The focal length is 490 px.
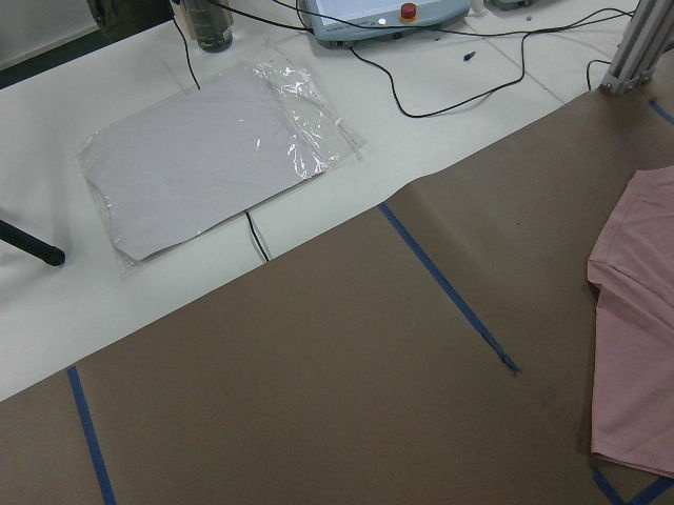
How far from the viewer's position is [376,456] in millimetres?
469

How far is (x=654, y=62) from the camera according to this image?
25.56 inches

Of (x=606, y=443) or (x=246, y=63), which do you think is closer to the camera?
(x=606, y=443)

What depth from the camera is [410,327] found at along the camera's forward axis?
0.531 m

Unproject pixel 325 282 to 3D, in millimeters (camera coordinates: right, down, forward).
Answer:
(-13, 31, 566)

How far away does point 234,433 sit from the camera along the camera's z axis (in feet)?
1.605

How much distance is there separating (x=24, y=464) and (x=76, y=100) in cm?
67.4

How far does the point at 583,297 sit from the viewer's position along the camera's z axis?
0.534 meters

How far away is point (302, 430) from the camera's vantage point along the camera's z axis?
1.595 feet

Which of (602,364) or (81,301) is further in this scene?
(81,301)

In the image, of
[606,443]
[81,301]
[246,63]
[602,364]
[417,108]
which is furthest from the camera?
[246,63]

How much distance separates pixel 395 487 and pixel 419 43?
785mm

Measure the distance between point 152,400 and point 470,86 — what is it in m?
0.710

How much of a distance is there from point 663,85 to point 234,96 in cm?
67.3

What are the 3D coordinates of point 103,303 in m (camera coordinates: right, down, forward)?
(-0.330, 0.068, 0.691)

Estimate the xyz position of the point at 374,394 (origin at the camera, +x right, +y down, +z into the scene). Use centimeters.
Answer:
(3.7, 14.1, 49.9)

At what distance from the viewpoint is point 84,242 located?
2.447 ft

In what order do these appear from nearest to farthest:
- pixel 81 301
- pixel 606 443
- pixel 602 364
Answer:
pixel 606 443 < pixel 602 364 < pixel 81 301

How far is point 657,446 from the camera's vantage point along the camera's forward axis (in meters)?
0.453

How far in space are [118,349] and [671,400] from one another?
574 millimetres

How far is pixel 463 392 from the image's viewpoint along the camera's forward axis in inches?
19.34

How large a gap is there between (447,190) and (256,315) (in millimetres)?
281

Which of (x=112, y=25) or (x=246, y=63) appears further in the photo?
(x=112, y=25)
